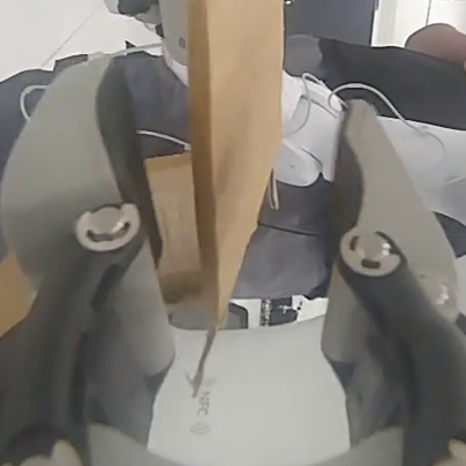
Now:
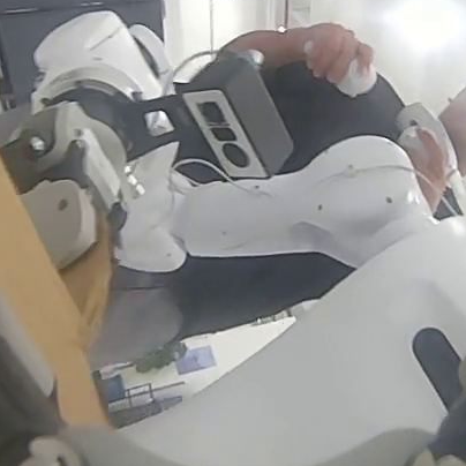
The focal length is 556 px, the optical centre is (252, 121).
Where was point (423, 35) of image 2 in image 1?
out of view
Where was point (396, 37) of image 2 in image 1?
out of view
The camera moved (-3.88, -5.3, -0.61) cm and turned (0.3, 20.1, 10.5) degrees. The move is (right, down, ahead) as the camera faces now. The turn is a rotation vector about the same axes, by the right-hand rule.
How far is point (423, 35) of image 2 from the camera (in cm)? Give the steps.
Same point in image 1: out of view, so can't triangulate
Depth ≈ 610.5 cm
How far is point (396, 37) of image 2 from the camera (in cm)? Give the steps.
Same point in image 1: out of view, so can't triangulate
Depth ≈ 645.2 cm
